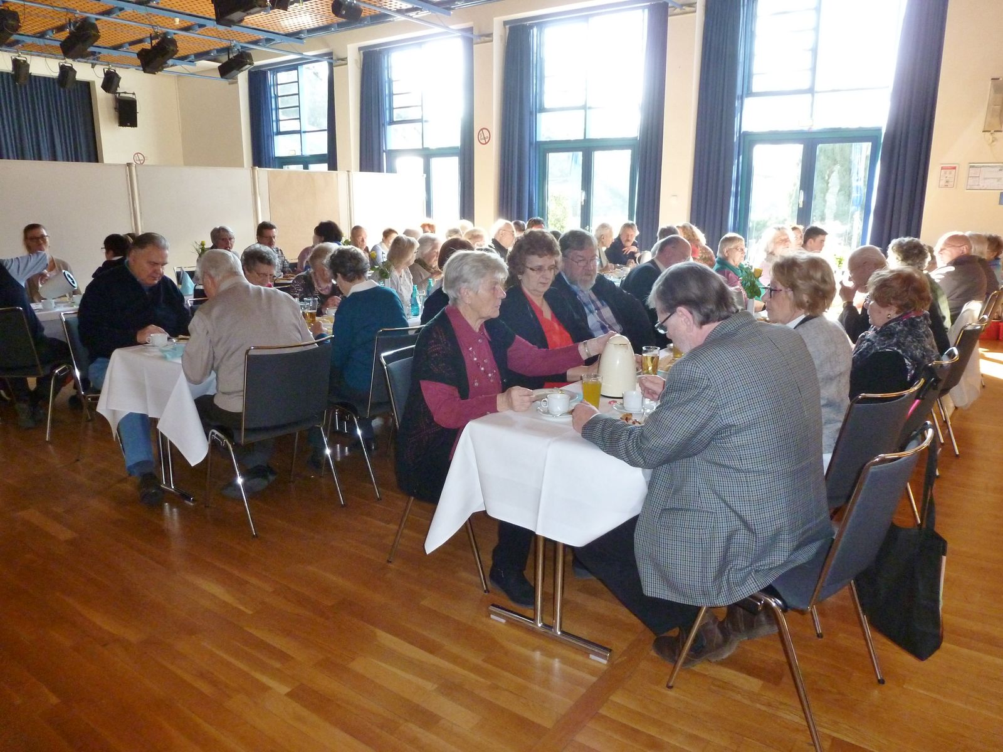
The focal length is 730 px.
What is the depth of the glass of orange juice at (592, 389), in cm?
249.0
